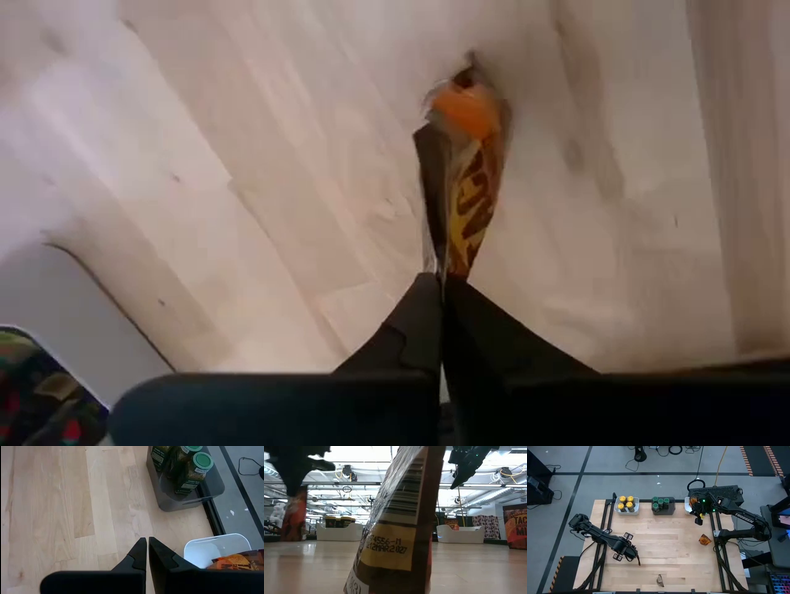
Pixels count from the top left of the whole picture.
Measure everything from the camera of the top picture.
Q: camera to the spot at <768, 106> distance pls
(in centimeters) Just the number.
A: 16.6
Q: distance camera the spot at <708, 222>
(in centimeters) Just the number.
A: 19.4
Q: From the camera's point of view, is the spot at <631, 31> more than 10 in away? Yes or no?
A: No.
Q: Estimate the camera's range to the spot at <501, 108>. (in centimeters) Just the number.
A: 18.6
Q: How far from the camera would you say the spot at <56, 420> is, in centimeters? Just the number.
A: 27.4
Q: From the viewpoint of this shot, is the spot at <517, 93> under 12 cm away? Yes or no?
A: No.
